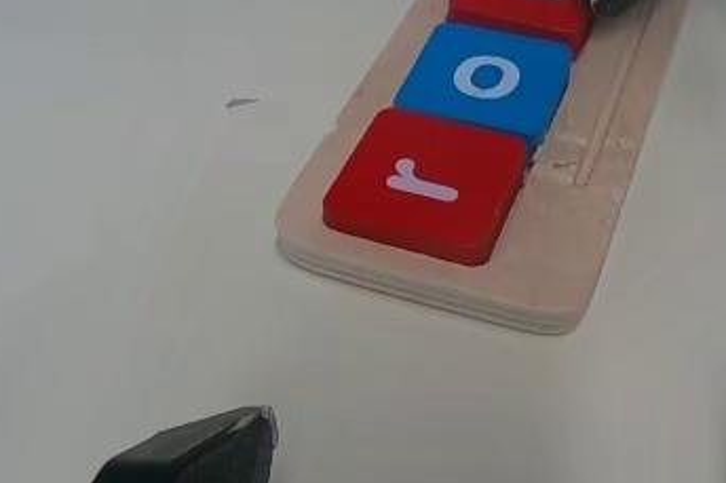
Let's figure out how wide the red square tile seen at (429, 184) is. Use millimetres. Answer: 32 mm.
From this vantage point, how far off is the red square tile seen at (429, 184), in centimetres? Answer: 15.5 cm.
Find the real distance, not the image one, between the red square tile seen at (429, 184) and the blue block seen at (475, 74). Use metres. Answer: 0.034 m.
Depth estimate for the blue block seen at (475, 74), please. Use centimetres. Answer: 17.4 cm.
